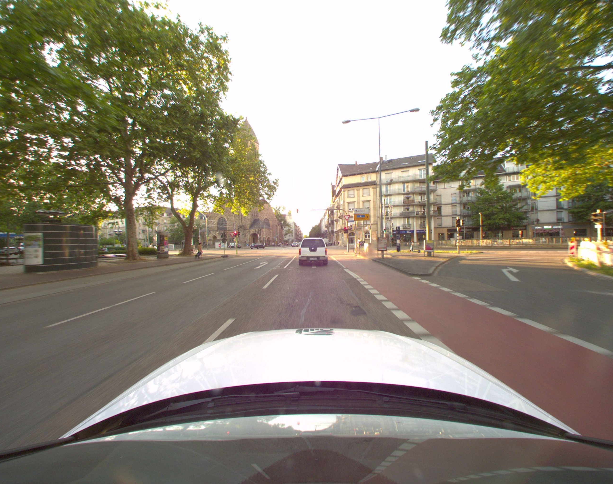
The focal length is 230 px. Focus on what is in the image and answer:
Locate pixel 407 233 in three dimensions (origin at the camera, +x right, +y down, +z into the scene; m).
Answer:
(25.44, -2.10, 57.66)

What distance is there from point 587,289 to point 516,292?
2.31 metres

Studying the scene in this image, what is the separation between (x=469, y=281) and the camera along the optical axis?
26.6 feet

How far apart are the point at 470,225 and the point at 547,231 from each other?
44.7 ft

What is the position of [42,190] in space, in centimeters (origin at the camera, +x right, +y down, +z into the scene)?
(-2051, -394, 1845)

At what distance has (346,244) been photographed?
60.2 m

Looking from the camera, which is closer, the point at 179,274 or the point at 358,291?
the point at 358,291

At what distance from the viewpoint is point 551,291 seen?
6.36 meters

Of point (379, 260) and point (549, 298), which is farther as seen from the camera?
point (379, 260)

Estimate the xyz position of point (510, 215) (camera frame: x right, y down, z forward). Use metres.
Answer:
(37.89, -4.83, 42.09)

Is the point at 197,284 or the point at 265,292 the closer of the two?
the point at 265,292

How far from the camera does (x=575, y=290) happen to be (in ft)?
21.3

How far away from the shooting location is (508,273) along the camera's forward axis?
9701 mm

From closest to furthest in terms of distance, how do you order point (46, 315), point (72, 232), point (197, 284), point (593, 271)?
1. point (46, 315)
2. point (197, 284)
3. point (593, 271)
4. point (72, 232)

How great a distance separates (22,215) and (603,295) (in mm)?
70188

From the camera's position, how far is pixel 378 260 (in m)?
15.1

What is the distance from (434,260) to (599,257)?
7460 mm

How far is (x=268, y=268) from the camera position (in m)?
13.5

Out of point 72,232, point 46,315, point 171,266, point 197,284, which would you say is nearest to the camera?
point 46,315

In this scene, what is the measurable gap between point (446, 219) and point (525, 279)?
5254cm

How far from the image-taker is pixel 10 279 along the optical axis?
11.5 metres

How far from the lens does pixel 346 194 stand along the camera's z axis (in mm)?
60136

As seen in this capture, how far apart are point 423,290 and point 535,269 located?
8.78 m
